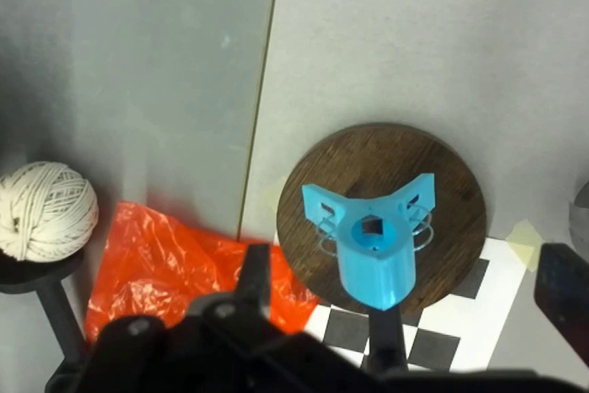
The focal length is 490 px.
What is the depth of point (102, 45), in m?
0.381
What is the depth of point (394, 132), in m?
0.377
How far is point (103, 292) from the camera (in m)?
0.426
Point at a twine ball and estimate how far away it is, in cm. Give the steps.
Position in the image: (42, 199)
Endpoints: (19, 169), (64, 258)
Apparent size = sqrt((64 - 19)^2 + (258 - 169)^2) = 100 px
True size: about 7.5 cm
Depth = focal length * true size / apparent size = 490 * 7.5 / 100 = 36.8 cm
